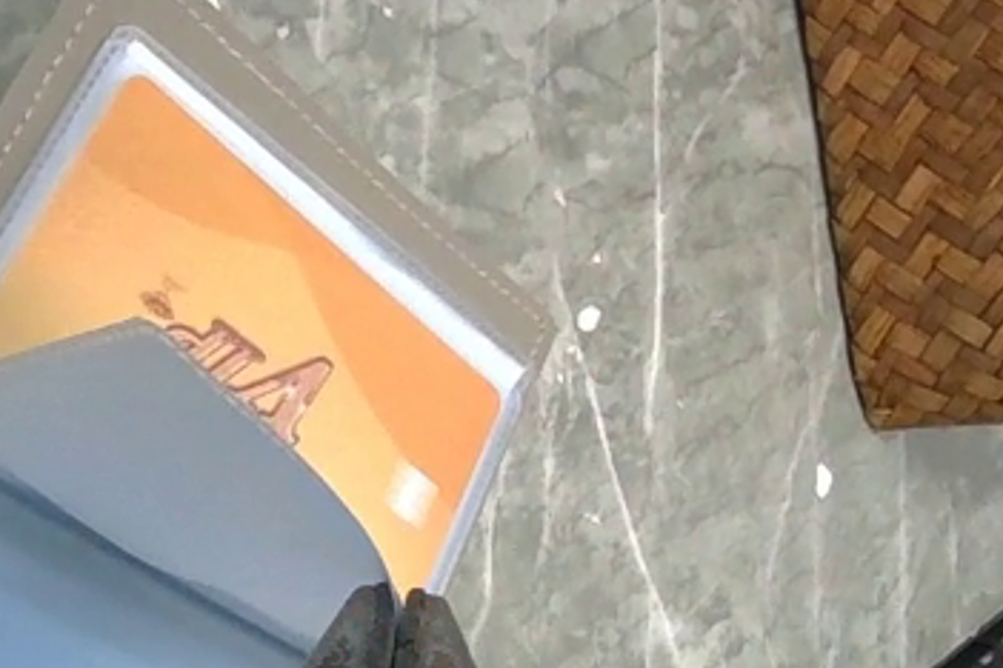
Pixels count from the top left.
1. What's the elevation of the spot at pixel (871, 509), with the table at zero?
Measured up from the table, the spot at pixel (871, 509) is at 0 mm.
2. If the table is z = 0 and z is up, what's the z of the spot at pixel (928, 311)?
Measured up from the table, the spot at pixel (928, 311) is at 27 mm.
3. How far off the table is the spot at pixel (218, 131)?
The spot at pixel (218, 131) is 24 mm above the table.
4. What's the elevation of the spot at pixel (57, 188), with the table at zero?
The spot at pixel (57, 188) is 18 mm above the table.
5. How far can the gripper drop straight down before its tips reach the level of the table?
To bring its tips level with the table, the hand must descend 71 mm.
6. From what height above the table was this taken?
The lens's height over the table is 185 mm.
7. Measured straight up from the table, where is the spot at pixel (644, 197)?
The spot at pixel (644, 197) is 0 mm above the table.
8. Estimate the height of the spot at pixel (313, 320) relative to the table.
Measured up from the table, the spot at pixel (313, 320) is at 24 mm.
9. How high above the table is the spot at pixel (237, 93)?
Relative to the table, the height of the spot at pixel (237, 93) is 23 mm.
